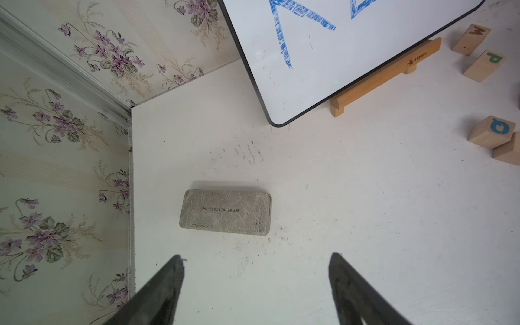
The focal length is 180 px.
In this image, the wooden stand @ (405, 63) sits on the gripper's right.
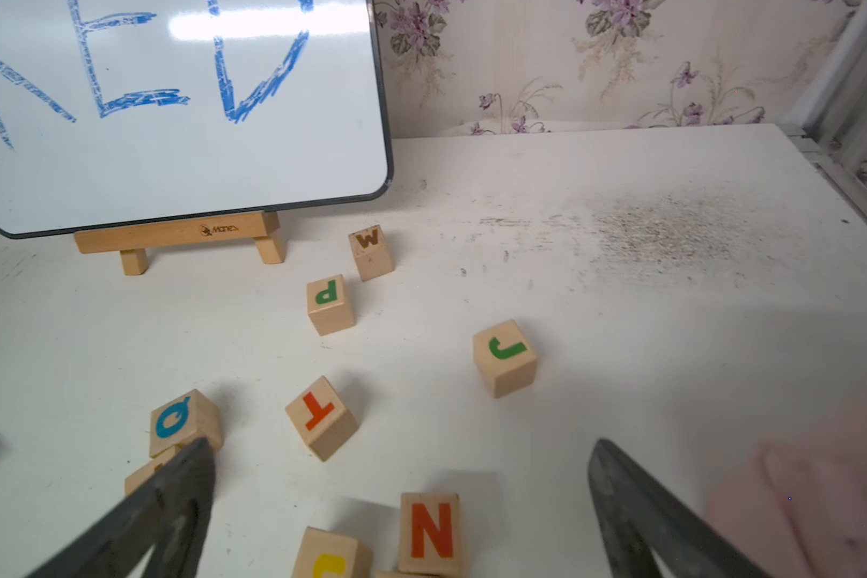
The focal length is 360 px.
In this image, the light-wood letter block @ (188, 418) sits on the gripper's left.
